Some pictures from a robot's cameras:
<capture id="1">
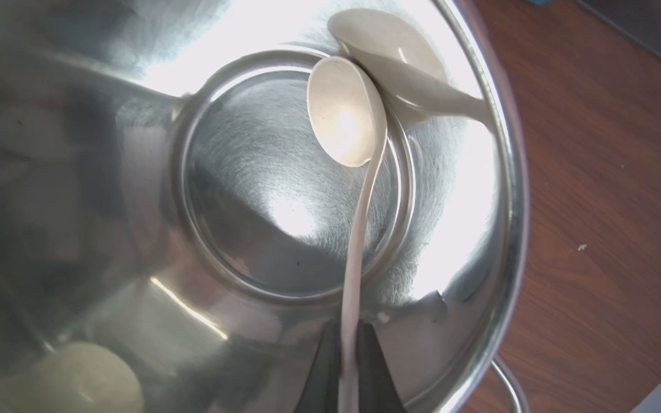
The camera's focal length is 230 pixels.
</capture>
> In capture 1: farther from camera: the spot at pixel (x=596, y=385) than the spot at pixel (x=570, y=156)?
yes
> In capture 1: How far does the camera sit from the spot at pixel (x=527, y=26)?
225 millimetres
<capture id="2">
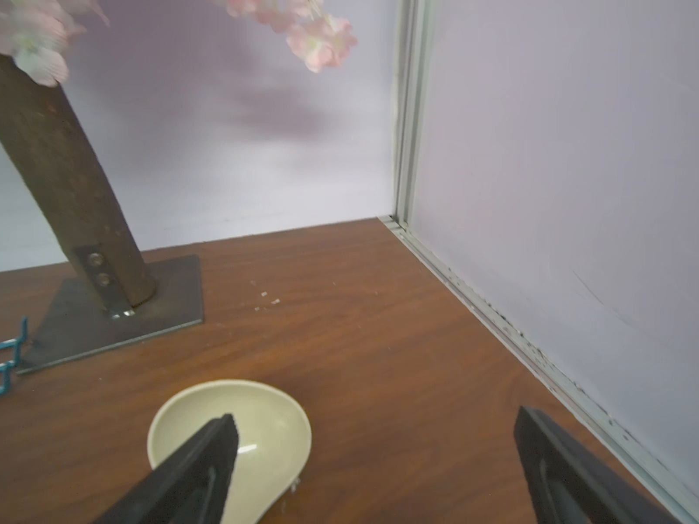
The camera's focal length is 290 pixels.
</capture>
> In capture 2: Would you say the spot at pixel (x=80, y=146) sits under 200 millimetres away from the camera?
no
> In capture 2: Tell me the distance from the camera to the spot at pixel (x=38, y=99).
237 millimetres
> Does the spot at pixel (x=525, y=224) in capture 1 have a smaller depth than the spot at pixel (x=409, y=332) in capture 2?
yes
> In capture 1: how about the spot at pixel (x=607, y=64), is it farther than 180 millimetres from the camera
yes
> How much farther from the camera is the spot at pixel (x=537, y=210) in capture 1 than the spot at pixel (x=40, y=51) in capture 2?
54 millimetres
